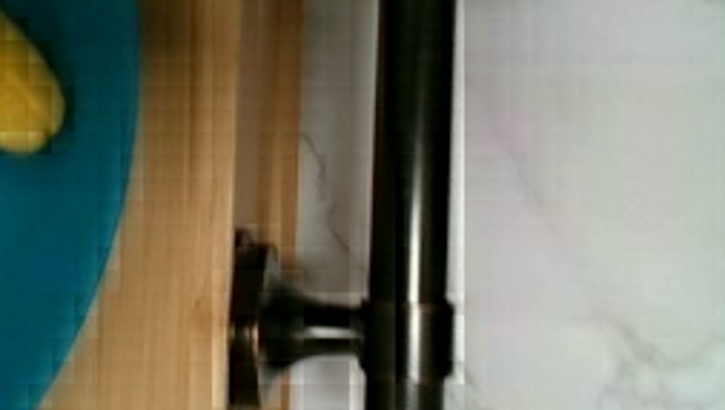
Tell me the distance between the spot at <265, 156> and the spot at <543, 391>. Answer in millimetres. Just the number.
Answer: 132
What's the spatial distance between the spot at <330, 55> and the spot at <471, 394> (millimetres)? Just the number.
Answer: 132
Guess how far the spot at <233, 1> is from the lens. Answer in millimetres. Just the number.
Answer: 196
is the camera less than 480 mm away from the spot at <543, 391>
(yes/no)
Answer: yes
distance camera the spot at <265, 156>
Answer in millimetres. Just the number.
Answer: 276
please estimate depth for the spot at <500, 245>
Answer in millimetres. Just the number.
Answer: 323
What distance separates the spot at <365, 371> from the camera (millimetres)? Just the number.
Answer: 238
